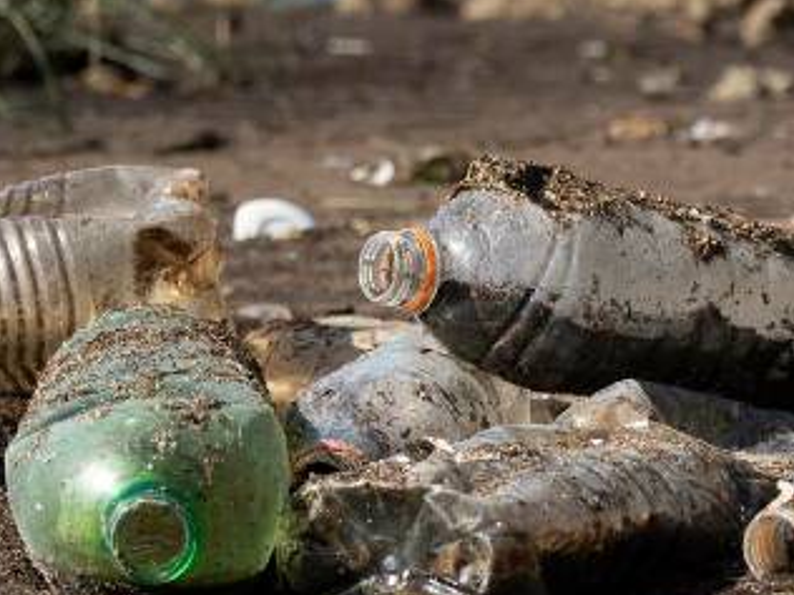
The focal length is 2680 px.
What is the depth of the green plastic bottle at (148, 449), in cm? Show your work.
Endpoints: (3, 454), (290, 454)
True size ≈ 24.2 cm
Apparent size = 290 - 3 = 287 px
Distance = focal length × true size / apparent size = 2680 × 24.2 / 287 = 226.0 cm
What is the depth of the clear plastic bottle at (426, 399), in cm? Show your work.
Endpoints: (294, 464), (568, 401)
True size ≈ 28.4 cm
Apparent size = √((568 - 294)² + (464 - 401)²) = 281 px
Distance = focal length × true size / apparent size = 2680 × 28.4 / 281 = 270.9 cm
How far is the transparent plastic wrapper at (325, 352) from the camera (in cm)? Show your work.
Endpoints: (240, 331), (415, 331)
True size ≈ 19.8 cm
Apparent size = 415 - 240 = 175 px
Distance = focal length × true size / apparent size = 2680 × 19.8 / 175 = 303.2 cm
